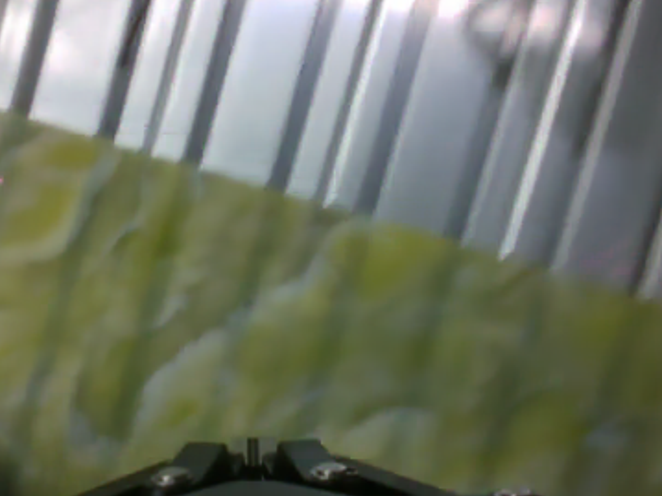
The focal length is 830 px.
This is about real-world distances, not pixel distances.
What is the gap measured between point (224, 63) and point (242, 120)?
2.6cm

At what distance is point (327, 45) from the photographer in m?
0.358

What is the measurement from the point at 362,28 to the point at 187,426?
0.189m

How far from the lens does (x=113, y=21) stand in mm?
356

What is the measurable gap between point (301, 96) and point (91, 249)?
11.4cm

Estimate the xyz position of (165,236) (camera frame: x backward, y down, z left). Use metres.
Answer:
(-0.360, -0.005, 0.073)

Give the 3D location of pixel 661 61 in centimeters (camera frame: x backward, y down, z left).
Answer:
(-36.1, -7.8, -13.8)

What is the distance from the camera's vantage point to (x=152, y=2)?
35.6 centimetres

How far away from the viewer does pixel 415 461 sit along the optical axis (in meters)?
0.366

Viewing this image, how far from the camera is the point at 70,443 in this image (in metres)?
0.364

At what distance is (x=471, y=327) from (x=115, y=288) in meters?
0.155

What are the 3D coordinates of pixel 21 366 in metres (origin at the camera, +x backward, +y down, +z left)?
(-0.362, 0.052, 0.137)

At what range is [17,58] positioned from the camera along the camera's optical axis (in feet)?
1.169

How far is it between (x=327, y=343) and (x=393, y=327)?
30 mm

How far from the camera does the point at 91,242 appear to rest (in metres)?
0.360

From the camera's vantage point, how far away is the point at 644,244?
1.194ft

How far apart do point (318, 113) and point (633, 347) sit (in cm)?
16.6

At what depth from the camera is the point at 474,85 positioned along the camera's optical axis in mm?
360
